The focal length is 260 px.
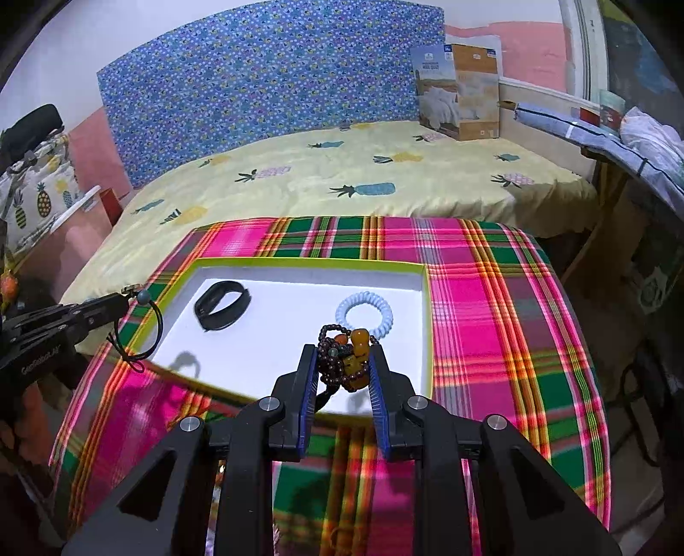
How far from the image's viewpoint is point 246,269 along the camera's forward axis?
0.295 metres

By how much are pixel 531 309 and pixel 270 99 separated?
1.391 metres

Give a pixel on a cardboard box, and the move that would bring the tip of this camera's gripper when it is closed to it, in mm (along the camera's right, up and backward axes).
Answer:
(460,92), offset (551, 935, -741)

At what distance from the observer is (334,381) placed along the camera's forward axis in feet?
0.373

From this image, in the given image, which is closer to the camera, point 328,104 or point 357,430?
point 357,430

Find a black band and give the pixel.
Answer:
[222, 303]

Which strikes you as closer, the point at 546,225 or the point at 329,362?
the point at 329,362

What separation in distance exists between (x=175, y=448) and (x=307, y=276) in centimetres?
23.9

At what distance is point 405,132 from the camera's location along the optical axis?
3.732 ft

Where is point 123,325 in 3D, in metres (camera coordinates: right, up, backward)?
(-0.300, -0.053, -0.269)

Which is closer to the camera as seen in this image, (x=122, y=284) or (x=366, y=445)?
(x=366, y=445)

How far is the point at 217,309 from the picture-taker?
0.897ft

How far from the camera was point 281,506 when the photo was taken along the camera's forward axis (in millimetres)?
131

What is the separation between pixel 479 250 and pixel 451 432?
11.45 inches

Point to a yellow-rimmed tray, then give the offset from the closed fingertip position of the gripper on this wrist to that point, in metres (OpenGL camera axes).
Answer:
[308, 265], offset (-0.035, 0.059, -0.145)

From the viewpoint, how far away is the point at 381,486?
13.8 centimetres

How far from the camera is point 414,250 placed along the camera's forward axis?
31.4cm

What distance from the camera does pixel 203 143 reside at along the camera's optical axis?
1.092 m

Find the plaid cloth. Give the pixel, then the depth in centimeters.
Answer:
[491, 324], 22.1 centimeters

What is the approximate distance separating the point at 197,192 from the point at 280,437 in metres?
0.975

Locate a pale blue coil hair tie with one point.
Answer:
[364,308]

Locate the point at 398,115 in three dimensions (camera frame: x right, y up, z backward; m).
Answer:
(0.337, 0.992, -1.259)
